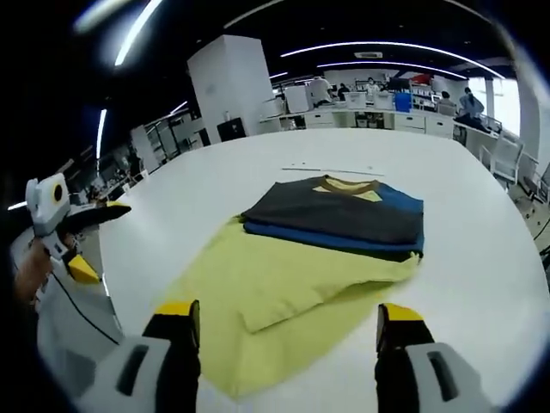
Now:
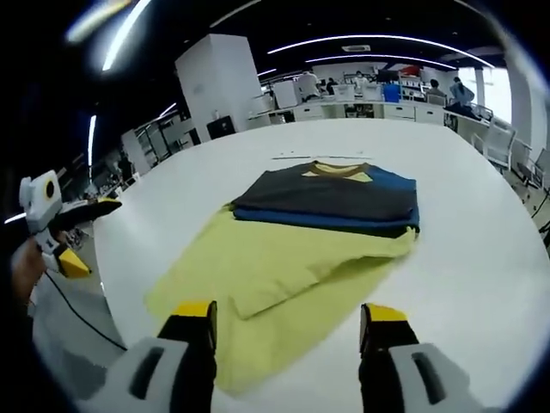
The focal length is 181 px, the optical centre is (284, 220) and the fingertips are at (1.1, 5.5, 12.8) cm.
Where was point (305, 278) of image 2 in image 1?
[311, 298]
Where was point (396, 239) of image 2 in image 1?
[400, 263]
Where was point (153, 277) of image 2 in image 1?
[161, 284]
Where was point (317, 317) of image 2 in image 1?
[320, 335]
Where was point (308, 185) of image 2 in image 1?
[319, 201]
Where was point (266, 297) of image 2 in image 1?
[273, 314]
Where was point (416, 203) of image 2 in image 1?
[422, 226]
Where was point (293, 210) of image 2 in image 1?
[303, 227]
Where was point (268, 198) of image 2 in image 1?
[279, 213]
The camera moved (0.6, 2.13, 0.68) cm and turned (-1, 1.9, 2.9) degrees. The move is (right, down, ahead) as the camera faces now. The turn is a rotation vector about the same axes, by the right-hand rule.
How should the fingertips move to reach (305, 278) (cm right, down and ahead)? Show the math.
Same point in image 1: (311, 298)
Lens distortion: too large to triangulate
Estimated depth ≈ 18.9 cm
Right of the camera ≈ 2.2 cm
Down from the camera ≈ 6.3 cm
From the fingertips = (right, down, depth) - fingertips = (2.2, 6.3, 18.9) - (1.1, 5.5, 12.8) = (1.1, 0.8, 6.1) cm
Would the fingertips close on that exact spot? no
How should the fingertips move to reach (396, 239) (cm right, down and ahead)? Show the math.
Same point in image 1: (400, 263)
Lens distortion: too large to triangulate
Estimated depth ≈ 19.2 cm
Right of the camera ≈ 13.7 cm
Down from the camera ≈ 2.4 cm
From the fingertips = (right, down, depth) - fingertips = (13.7, 2.4, 19.2) - (1.1, 5.5, 12.8) = (12.6, -3.1, 6.4) cm
Would the fingertips close on that exact spot? no
